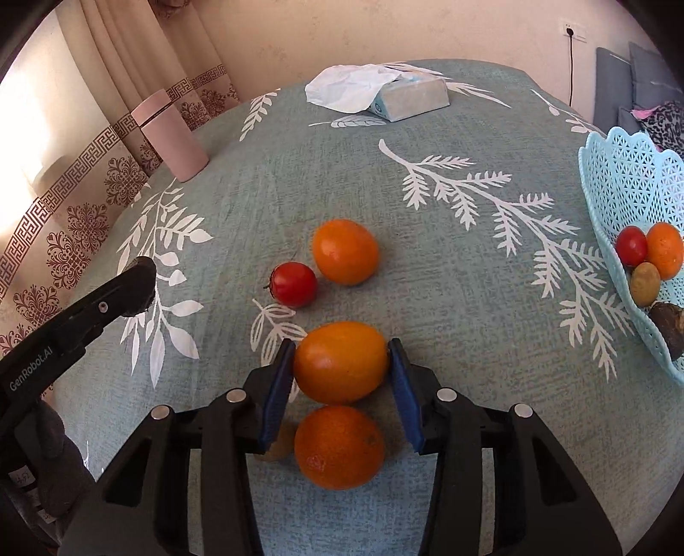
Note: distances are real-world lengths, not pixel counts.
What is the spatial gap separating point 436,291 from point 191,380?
0.169 meters

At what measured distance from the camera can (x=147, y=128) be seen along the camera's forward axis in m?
0.265

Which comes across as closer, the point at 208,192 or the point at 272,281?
the point at 272,281

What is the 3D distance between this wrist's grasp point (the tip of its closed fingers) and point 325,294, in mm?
44

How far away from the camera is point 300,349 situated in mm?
112

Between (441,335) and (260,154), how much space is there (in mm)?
297

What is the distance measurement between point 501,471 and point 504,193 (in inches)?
7.26

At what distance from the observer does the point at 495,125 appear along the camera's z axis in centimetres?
21.4

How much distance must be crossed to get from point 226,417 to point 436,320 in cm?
10.9

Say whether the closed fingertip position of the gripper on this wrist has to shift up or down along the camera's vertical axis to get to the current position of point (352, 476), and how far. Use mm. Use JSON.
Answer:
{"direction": "down", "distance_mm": 36}

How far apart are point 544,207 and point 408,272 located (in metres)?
0.123

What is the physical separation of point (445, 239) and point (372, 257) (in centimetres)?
5.3

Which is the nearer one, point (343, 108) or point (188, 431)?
point (188, 431)

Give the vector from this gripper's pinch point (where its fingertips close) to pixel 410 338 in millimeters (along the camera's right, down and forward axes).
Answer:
(36, -7, 1)

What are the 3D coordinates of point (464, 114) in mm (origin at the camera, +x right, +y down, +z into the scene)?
(146, -194, 236)

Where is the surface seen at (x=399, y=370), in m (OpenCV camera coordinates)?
(0.024, 0.035, 0.097)

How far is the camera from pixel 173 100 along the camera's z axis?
0.517 m

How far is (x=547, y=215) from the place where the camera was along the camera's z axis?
0.468 feet

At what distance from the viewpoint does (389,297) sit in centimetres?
14.8

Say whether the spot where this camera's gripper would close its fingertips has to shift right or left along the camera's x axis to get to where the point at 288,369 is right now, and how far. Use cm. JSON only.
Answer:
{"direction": "left", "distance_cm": 2.2}

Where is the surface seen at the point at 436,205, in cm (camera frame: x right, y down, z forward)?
(7.0, -5.4, 17.4)

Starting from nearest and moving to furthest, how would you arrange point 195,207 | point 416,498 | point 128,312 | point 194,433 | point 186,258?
point 194,433 < point 416,498 < point 128,312 < point 186,258 < point 195,207

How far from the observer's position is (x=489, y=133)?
0.208 m

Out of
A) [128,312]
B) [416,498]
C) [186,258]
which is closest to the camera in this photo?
[416,498]

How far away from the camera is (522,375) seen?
10.1cm

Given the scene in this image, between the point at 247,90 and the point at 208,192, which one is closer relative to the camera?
the point at 208,192

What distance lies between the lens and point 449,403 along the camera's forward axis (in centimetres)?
7.1
